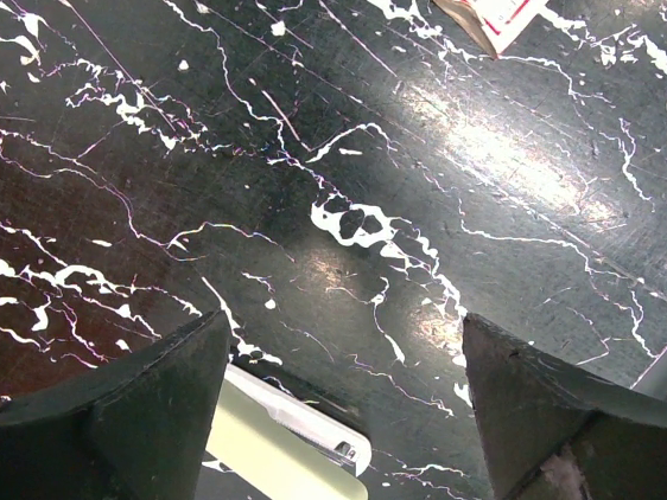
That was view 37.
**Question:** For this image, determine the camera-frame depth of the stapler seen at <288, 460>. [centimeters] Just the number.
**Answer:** 21.9

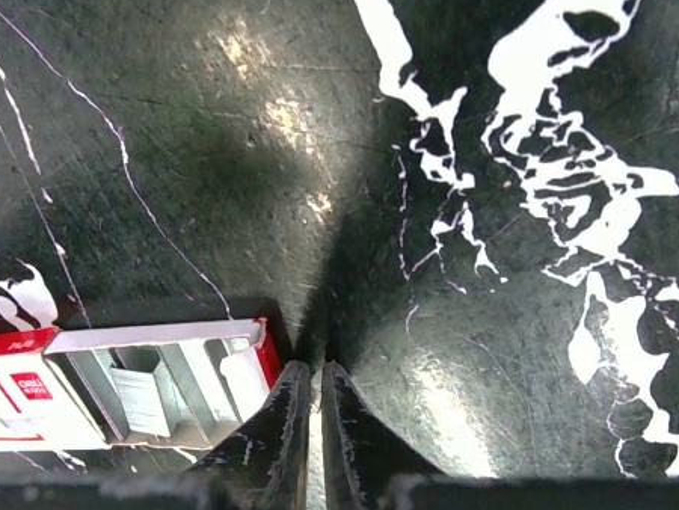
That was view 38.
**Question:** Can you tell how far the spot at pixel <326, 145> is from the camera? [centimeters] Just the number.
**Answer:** 11.5

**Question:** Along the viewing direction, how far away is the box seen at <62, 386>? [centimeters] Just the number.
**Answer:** 15.5

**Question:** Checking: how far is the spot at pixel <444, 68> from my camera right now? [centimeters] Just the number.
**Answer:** 10.3

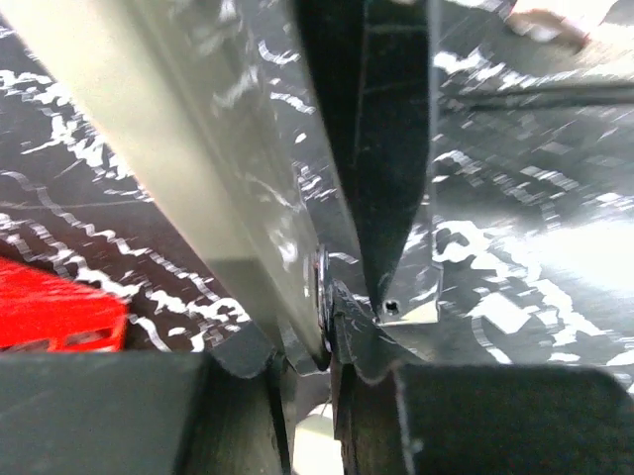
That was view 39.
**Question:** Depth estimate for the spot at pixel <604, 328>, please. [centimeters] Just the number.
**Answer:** 19.1

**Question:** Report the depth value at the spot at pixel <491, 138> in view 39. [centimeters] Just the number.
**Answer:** 21.1

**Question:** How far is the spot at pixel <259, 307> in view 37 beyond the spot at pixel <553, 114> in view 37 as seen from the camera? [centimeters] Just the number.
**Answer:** 3.7

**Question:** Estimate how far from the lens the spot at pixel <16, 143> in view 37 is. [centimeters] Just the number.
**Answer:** 24.1

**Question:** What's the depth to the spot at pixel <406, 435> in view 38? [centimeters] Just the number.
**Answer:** 9.3

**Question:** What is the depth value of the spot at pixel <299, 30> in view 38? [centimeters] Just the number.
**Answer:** 10.4

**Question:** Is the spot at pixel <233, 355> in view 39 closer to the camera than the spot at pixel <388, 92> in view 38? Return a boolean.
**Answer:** True

